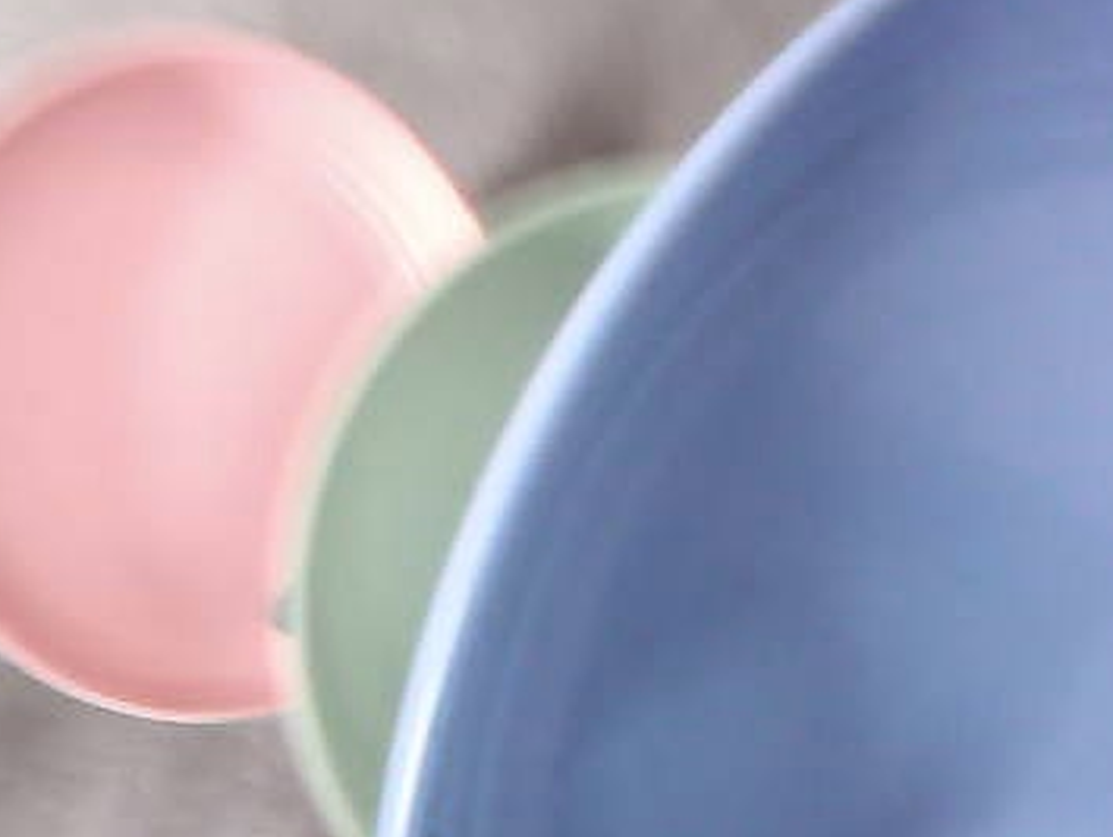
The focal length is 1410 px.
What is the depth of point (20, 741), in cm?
54.6
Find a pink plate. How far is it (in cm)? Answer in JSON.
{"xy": [152, 269], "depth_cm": 45.7}
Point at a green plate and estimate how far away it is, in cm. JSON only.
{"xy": [404, 454], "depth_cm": 33.5}
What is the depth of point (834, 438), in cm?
13.7
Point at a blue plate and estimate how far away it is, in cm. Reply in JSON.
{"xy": [878, 715], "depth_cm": 14.7}
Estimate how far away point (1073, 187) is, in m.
0.136
